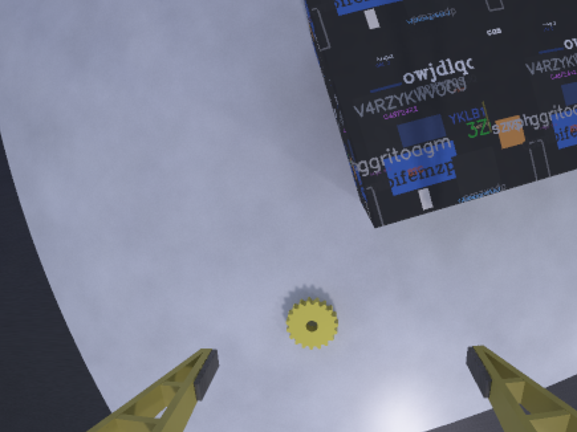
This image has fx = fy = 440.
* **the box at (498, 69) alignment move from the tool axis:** Right: 52 millimeters, up: 85 millimeters
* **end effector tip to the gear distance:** 109 millimeters
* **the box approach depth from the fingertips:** 34 millimeters
